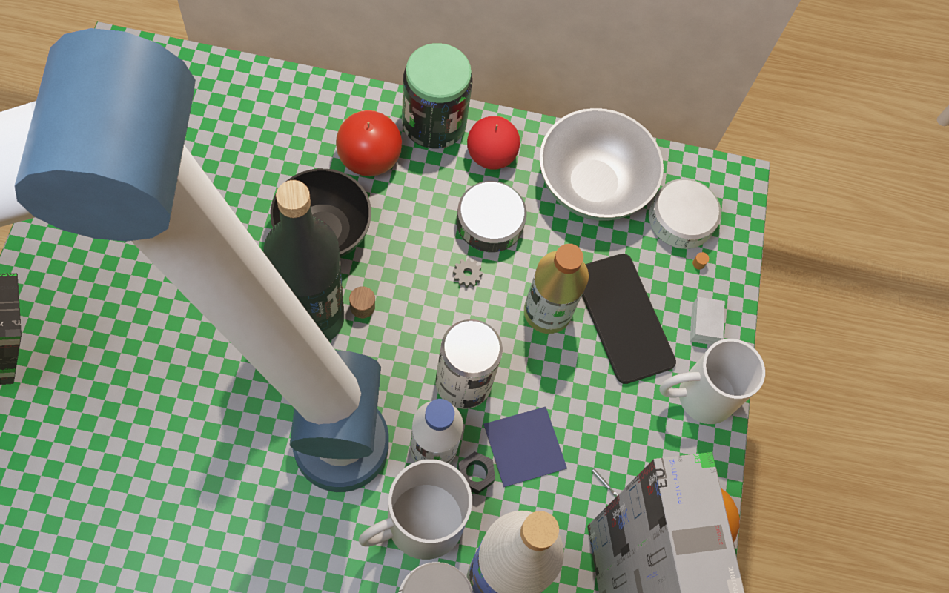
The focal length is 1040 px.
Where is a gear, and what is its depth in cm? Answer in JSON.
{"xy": [465, 278], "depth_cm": 125.6}
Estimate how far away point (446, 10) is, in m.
1.585
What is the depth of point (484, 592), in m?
1.026
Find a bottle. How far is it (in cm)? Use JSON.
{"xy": [308, 258], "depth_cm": 102.4}
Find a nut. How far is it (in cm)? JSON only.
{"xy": [483, 462], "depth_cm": 116.0}
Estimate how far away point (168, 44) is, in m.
1.360
